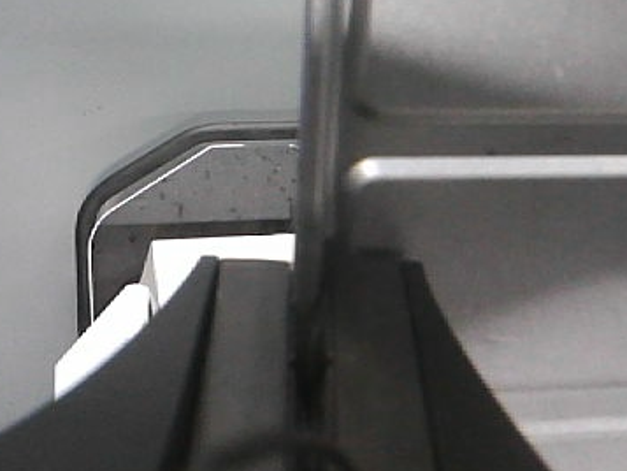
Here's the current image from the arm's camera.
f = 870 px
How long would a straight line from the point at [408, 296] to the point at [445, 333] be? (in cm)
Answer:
0.8 cm
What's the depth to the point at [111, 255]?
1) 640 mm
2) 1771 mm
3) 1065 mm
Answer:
3
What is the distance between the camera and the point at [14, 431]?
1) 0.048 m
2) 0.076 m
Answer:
2
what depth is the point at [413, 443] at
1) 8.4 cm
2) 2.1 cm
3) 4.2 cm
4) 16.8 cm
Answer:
1
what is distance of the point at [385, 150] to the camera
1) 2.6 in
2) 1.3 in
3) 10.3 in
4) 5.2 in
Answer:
4
